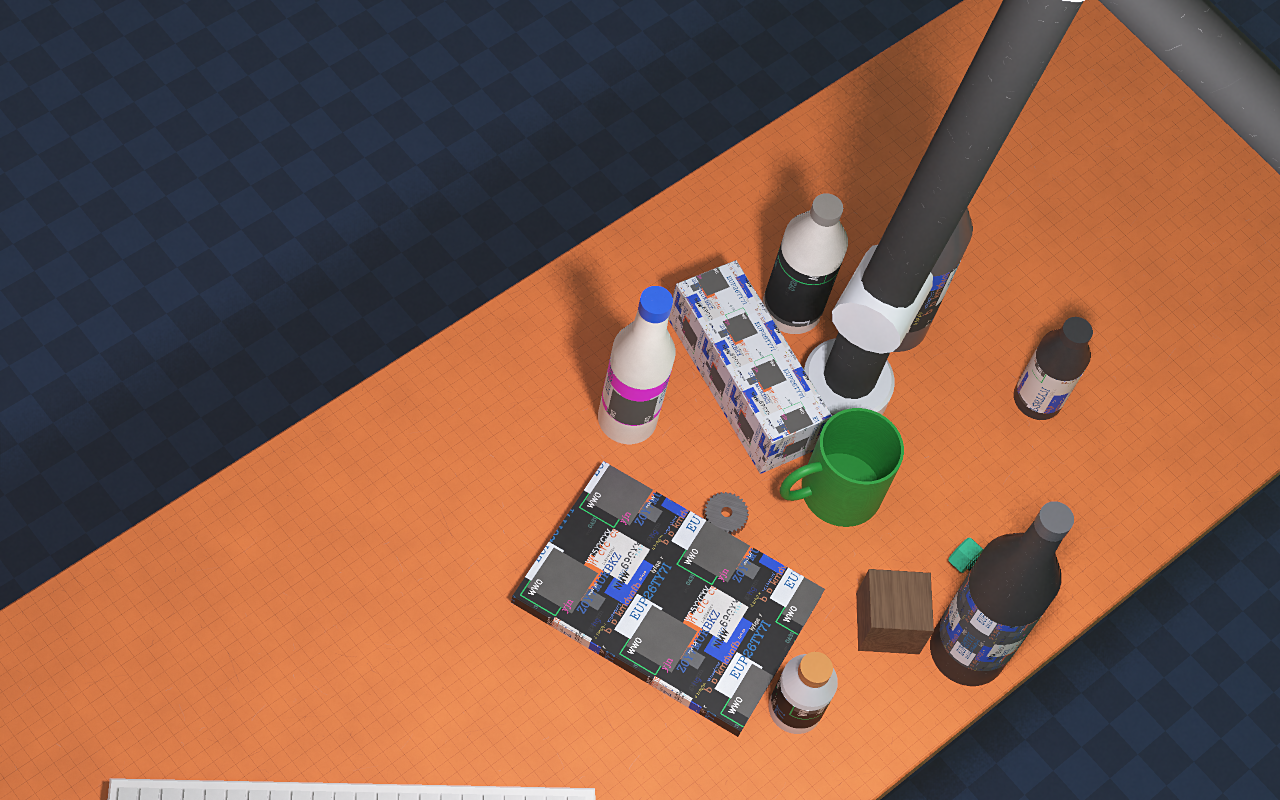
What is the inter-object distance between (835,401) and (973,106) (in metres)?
0.500

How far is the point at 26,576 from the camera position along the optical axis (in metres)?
2.737

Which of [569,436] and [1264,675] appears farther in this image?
[1264,675]

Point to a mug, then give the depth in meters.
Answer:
[854,457], 2.215 meters

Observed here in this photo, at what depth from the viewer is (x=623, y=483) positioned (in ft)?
7.071

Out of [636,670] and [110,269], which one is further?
[110,269]

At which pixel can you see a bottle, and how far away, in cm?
(1001, 600), 195.2 cm

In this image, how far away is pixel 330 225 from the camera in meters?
3.031

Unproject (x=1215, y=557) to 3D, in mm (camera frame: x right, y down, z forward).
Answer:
(771, 211, 2952)

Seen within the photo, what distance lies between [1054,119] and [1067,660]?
0.769m

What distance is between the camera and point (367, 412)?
217.7cm

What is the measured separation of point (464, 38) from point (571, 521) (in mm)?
1271

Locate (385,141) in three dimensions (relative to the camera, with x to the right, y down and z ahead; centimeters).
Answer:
(-35.9, -36.4, 310.8)

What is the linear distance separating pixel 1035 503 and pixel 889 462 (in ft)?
0.553

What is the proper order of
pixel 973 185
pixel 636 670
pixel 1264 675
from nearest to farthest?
pixel 973 185
pixel 636 670
pixel 1264 675

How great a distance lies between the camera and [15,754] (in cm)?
197.3

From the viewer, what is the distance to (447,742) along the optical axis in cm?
202.7

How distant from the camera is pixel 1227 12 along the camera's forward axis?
3.408 metres

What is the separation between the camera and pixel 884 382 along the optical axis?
7.297 ft
